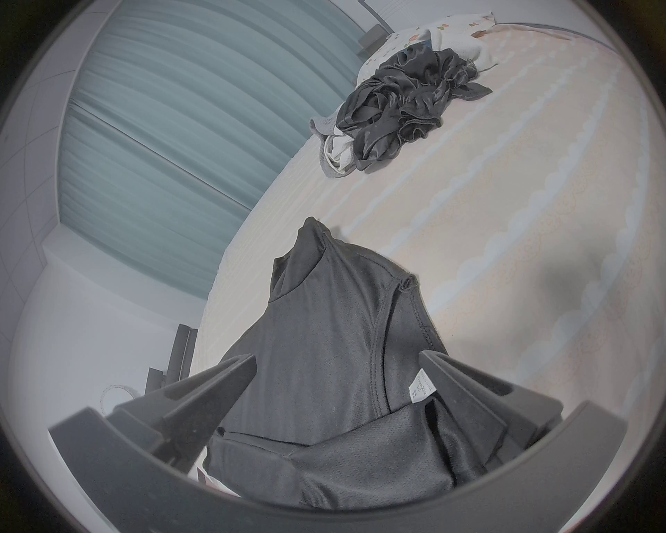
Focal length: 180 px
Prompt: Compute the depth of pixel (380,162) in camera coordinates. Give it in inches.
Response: Pixel (380,162) sits about 10.5 in away.

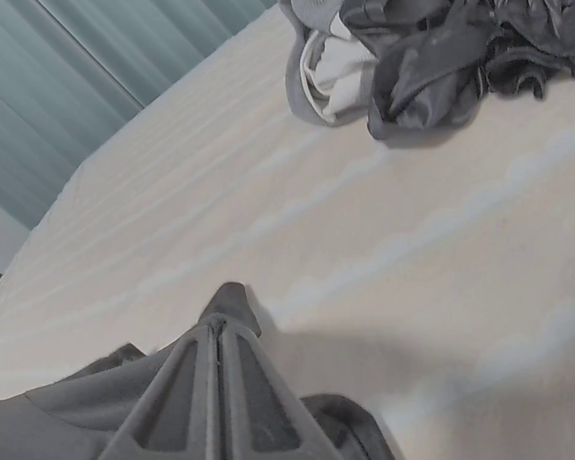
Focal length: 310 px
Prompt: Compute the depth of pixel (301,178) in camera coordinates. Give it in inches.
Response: Pixel (301,178) sits about 10.4 in away.

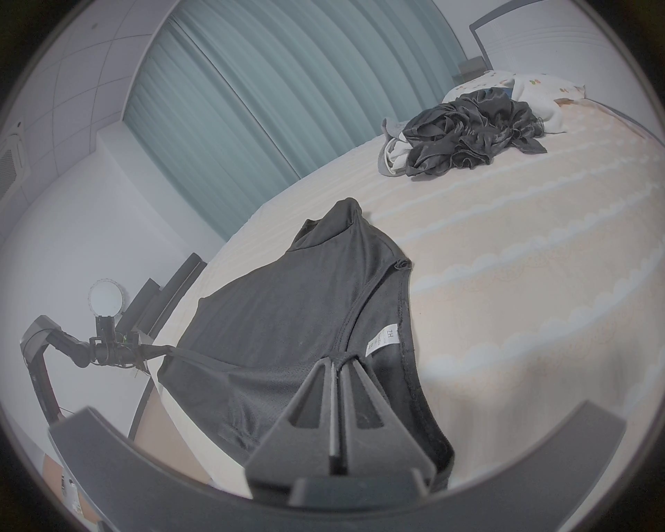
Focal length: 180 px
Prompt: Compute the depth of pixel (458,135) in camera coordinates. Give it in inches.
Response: Pixel (458,135) sits about 9.4 in away.

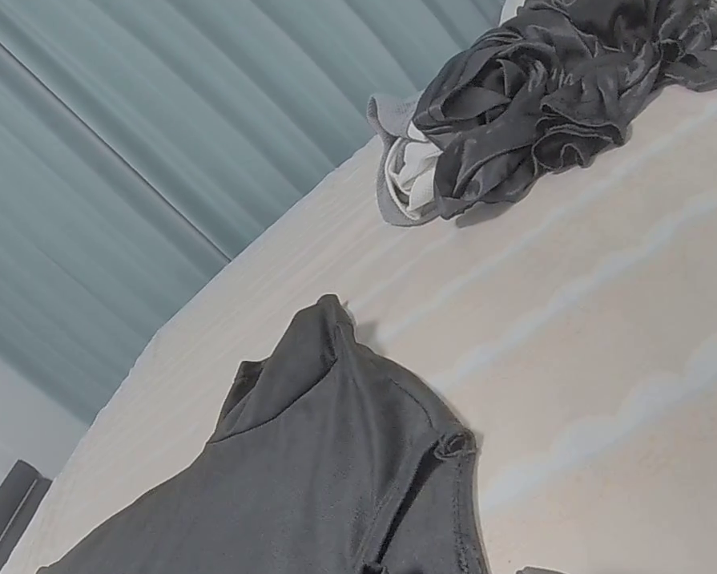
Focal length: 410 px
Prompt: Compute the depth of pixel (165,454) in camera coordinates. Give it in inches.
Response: Pixel (165,454) sits about 16.7 in away.

